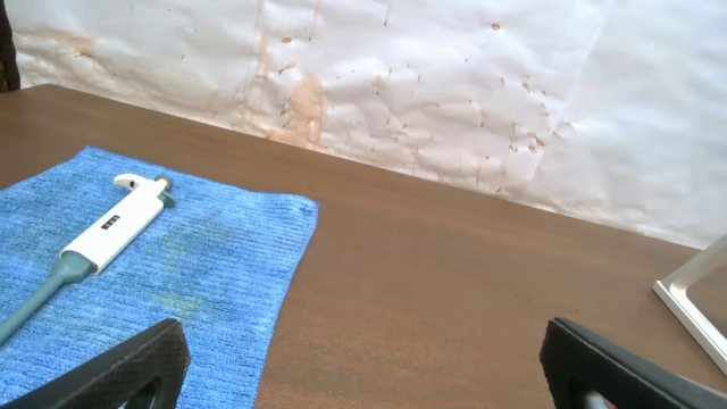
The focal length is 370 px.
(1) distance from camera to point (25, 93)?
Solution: Approximately 55.4 centimetres
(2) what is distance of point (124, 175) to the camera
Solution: Approximately 40.0 centimetres
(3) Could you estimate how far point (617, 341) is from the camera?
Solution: Approximately 38.6 centimetres
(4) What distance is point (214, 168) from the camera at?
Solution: Approximately 49.6 centimetres
